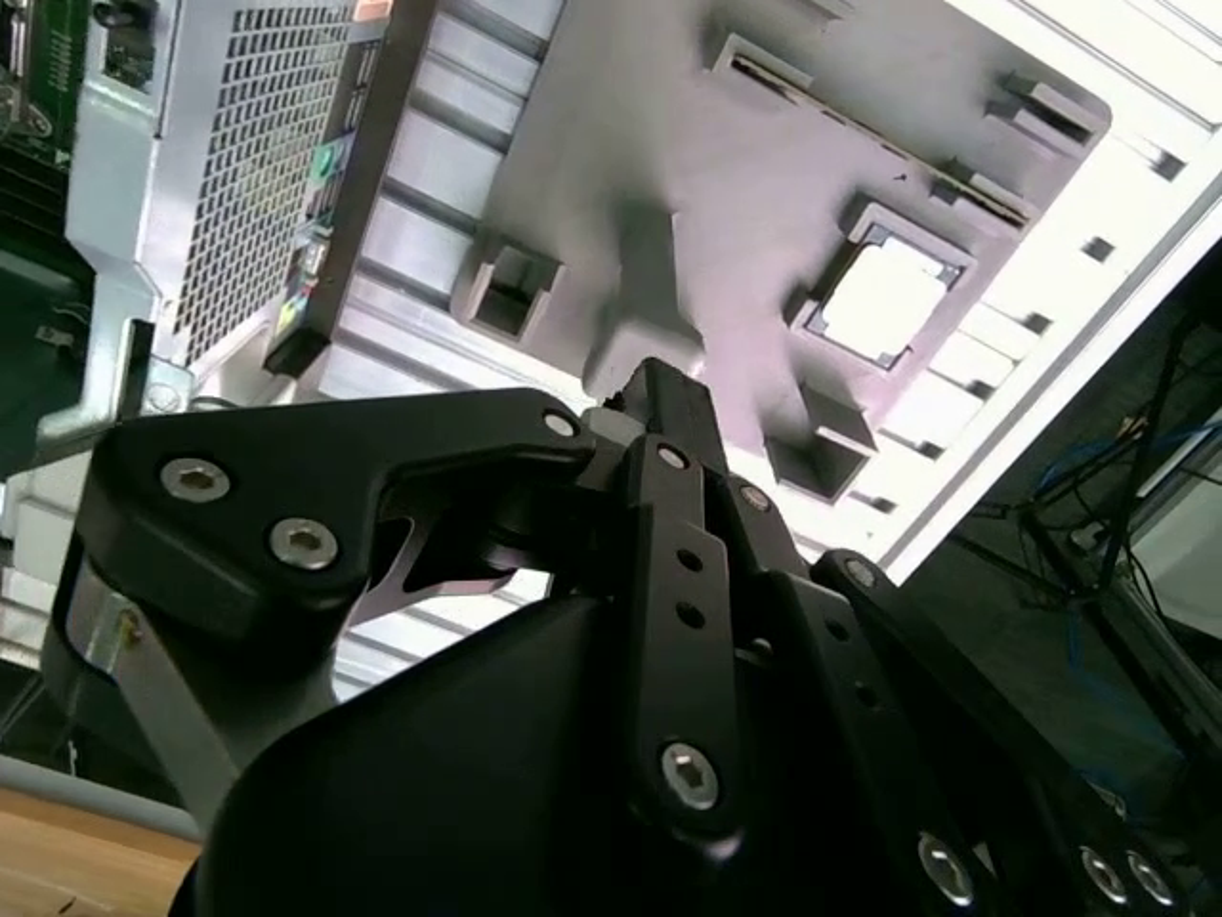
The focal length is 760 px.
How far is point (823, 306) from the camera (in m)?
0.335
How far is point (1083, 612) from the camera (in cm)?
106.9
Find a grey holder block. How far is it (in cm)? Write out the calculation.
Location: (825, 463)
Endpoints: (794, 484), (848, 407)
Apparent span = √((848 - 794)² + (484 - 407)²) = 94 px
Actual span ≈ 4.5 cm
Distance = focal length × actual span / apparent span = 760 × 4.5 / 94 = 36.4 cm
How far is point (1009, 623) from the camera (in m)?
1.540
